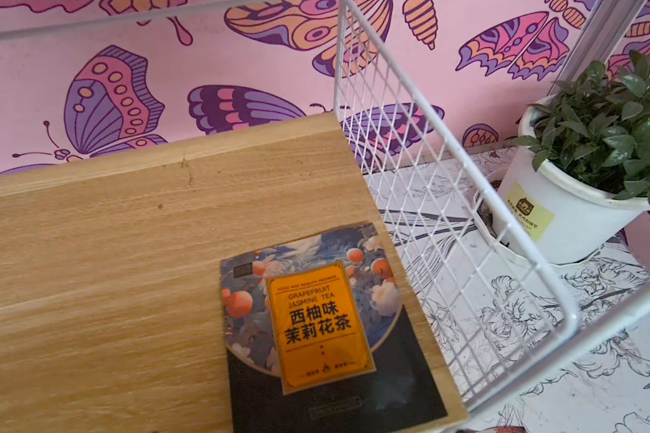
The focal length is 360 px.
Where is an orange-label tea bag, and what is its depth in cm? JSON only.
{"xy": [315, 319], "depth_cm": 15.6}
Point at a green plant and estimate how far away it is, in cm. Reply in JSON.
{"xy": [630, 132], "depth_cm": 33.5}
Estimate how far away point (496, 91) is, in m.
0.55
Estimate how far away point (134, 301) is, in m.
0.17
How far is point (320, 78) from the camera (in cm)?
46.8
